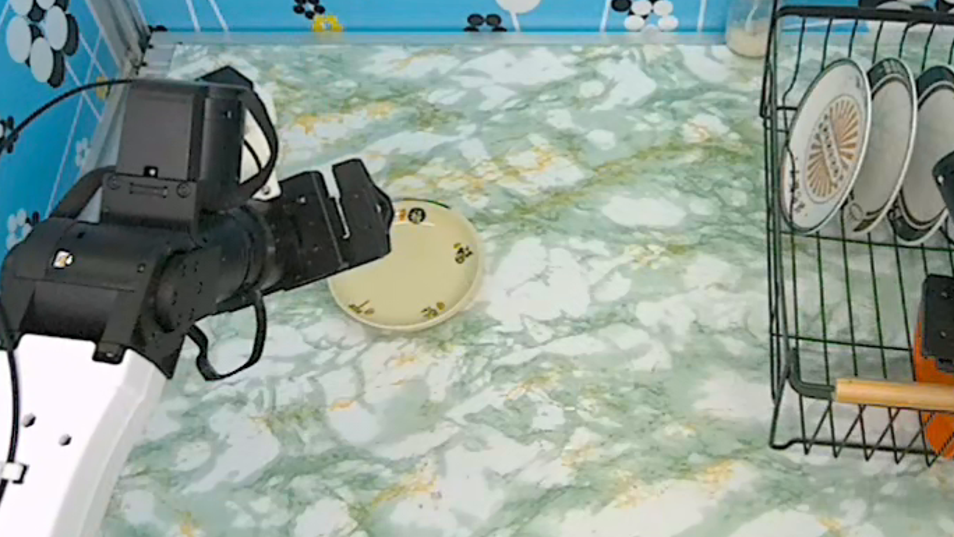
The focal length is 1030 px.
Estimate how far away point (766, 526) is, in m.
0.872
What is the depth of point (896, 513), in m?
0.875
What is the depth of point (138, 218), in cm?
52.5
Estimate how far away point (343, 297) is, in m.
0.975
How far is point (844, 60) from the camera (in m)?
1.062
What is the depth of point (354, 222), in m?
0.652
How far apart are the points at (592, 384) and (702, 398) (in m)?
0.102
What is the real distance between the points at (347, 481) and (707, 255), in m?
0.408
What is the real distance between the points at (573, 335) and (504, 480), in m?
0.153
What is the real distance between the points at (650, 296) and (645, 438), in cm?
14.6
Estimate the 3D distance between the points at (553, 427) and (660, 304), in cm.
16.2
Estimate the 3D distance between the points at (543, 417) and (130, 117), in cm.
52.7
